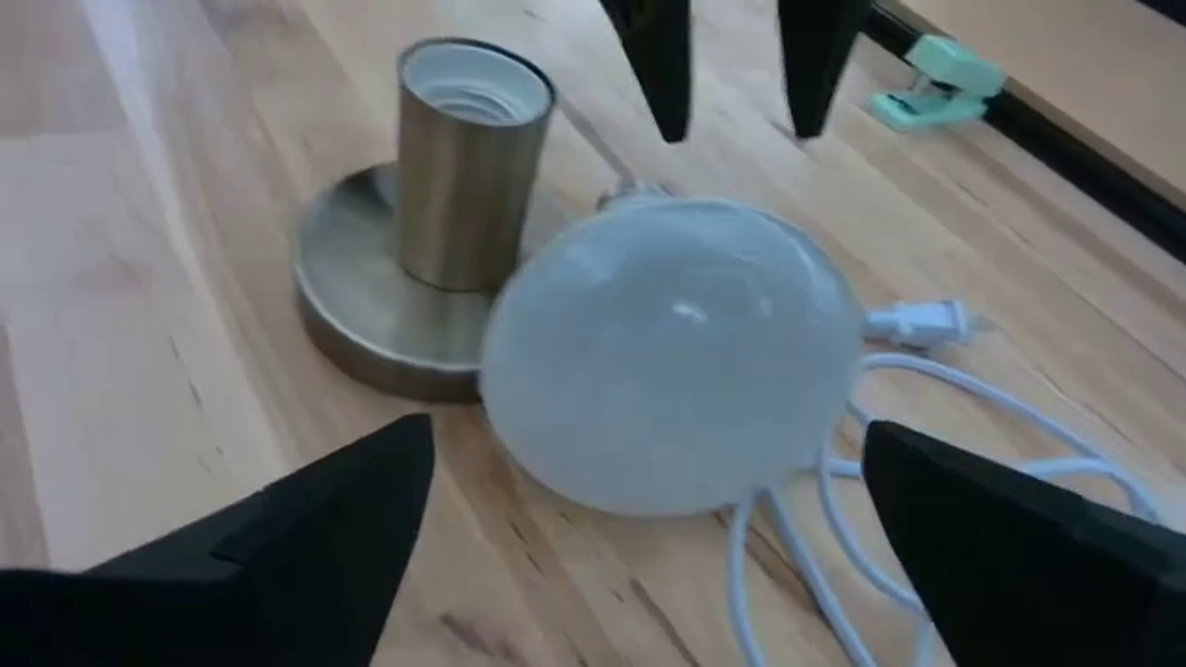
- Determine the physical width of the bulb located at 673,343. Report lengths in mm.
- 94 millimeters
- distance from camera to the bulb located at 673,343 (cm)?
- 14 centimeters
